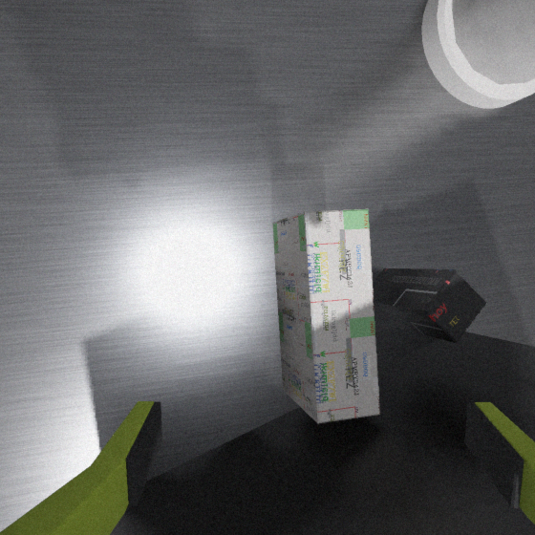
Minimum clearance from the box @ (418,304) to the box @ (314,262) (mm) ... 19
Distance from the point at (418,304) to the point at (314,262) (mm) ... 55
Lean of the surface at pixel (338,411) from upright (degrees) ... 90
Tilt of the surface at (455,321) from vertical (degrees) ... 90
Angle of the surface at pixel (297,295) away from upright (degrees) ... 0
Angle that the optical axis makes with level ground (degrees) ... 77
